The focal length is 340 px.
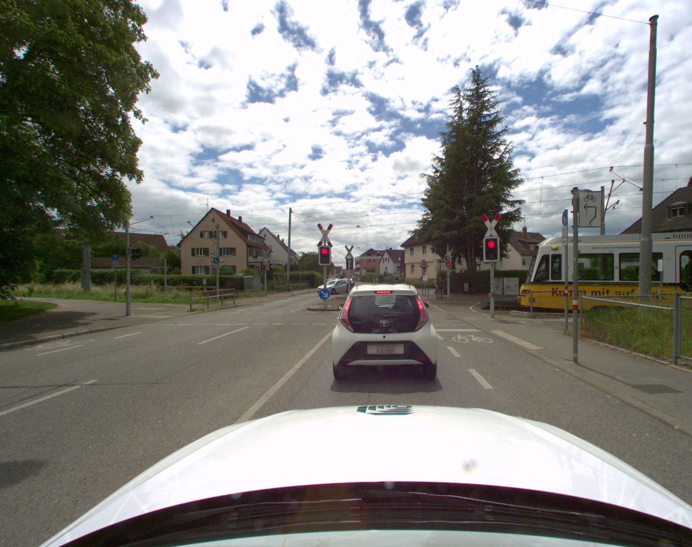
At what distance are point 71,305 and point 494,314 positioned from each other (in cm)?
2264

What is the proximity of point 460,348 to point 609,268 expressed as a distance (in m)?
10.9

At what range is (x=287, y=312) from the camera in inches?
637

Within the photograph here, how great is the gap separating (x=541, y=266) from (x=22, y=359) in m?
17.4

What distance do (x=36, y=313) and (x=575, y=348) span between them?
65.1ft

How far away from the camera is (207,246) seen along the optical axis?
56557 millimetres

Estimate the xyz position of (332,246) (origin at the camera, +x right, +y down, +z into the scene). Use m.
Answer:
(-0.60, -1.36, 17.75)

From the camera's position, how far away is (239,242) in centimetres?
5648

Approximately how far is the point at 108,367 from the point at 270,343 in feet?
10.1

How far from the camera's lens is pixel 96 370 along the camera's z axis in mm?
6399

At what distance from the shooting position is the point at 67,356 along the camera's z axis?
25.7 ft

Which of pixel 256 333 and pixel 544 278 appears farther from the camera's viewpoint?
pixel 544 278

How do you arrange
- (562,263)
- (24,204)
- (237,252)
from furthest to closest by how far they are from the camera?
(237,252), (562,263), (24,204)

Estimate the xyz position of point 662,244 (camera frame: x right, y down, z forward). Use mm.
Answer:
(12999, -1168, 12574)

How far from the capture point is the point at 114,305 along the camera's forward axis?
20.6 metres

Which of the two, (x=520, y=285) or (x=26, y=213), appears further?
(x=520, y=285)

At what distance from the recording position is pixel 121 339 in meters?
10.1

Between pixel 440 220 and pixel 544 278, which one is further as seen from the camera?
pixel 440 220

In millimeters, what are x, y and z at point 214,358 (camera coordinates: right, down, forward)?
(-2532, 1650, 6881)

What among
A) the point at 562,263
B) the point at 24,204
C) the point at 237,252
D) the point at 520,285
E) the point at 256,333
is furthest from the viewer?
the point at 237,252

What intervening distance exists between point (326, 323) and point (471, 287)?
18.4 m

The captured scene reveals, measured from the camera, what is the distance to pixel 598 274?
1484cm

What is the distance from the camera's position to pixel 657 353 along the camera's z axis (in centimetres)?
547
